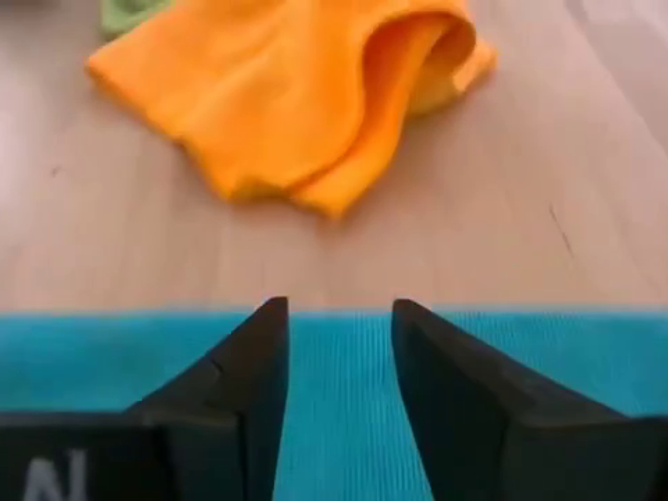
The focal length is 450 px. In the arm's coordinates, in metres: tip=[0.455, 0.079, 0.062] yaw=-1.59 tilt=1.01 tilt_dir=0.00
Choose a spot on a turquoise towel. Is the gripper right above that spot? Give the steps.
Turquoise towel: pixel (649, 362)
Spot straight below the gripper: (333, 417)
Offset right in the image: about 0.120 m
Offset up in the image: about 0.018 m
Image right, in the arm's axes = (cos(yaw), sin(yaw)) = (cos(-1.59), sin(-1.59)) = (-0.019, -1.000)
Image up, in the arm's axes = (-sin(yaw), cos(yaw)) = (1.000, -0.019)
Move = offset right * image right + offset up * image up = 0.120 * (-0.019, -1.000) + 0.018 * (1.000, -0.019) = (0.016, -0.120) m
New position = tip + move = (0.455, 0.079) + (0.016, -0.120) = (0.471, -0.041) m
Length of the move = sqrt(0.016^2 + (-0.120)^2) = 0.121 m
Lined up (within 0.02 m)? 0.121 >= 0.02, so no
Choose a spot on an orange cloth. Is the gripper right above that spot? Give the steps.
Orange cloth: pixel (277, 82)
Spot straight below the gripper: (333, 417)
Offset right in the image: about -0.023 m
Offset up in the image: about 0.159 m
Image right, in the arm's axes = (cos(yaw), sin(yaw)) = (cos(-1.59), sin(-1.59)) = (-0.019, -1.000)
Image up, in the arm's axes = (-sin(yaw), cos(yaw)) = (1.000, -0.019)
Move = offset right * image right + offset up * image up = -0.023 * (-0.019, -1.000) + 0.159 * (1.000, -0.019) = (0.159, 0.020) m
New position = tip + move = (0.455, 0.079) + (0.159, 0.020) = (0.614, 0.099) m
Length of the move = sqrt(0.159^2 + 0.020^2) = 0.160 m
Lined up (within 0.02 m)? 0.160 >= 0.02, so no
